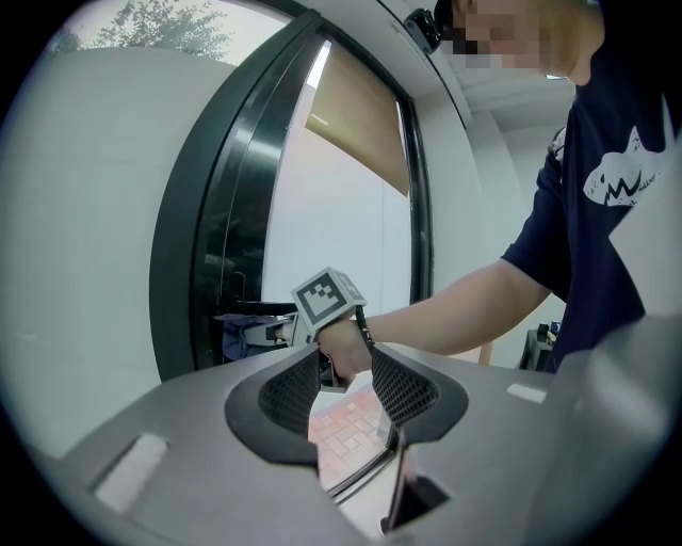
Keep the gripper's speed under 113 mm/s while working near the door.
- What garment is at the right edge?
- a dark navy T-shirt
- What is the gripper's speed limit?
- 113 mm/s
- What's the additional depth of pixel (409, 284) compared with the spot at pixel (257, 310)?
- Just about 51.6 centimeters.
- Report the depth value at the cloth at pixel (237, 336).
- Around 21.9 centimeters.
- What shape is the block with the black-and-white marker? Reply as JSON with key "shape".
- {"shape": "cube"}
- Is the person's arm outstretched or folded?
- outstretched
